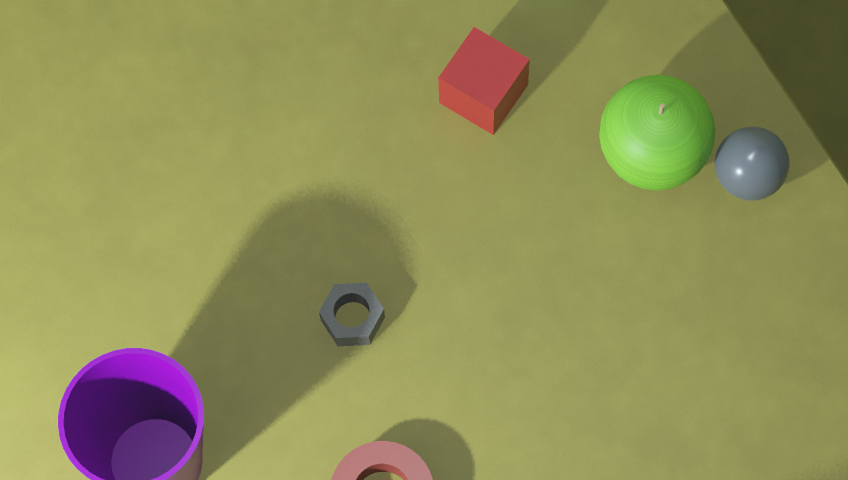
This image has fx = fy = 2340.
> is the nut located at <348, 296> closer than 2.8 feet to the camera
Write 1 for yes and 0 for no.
0
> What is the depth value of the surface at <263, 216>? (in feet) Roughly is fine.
4 feet.
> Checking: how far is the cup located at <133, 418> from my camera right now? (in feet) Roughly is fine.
4 feet.
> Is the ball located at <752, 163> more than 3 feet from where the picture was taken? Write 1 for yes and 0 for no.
1
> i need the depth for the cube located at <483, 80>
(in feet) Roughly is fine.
4 feet.
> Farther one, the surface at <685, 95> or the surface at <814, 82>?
The surface at <814, 82>.
